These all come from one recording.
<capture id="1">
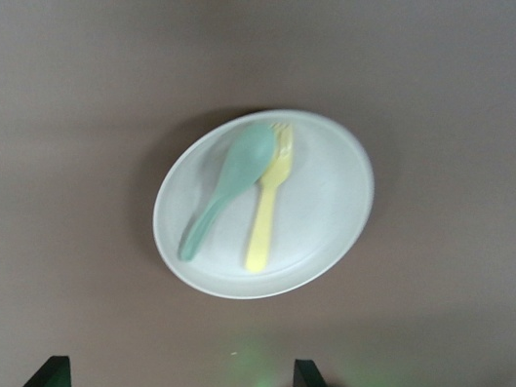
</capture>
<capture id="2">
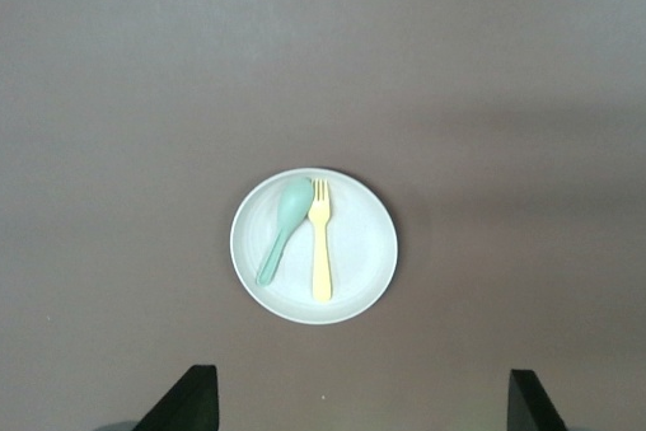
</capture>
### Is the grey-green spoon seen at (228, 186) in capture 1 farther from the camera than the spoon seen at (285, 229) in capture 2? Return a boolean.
false

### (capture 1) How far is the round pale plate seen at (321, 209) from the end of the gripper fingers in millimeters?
260 millimeters

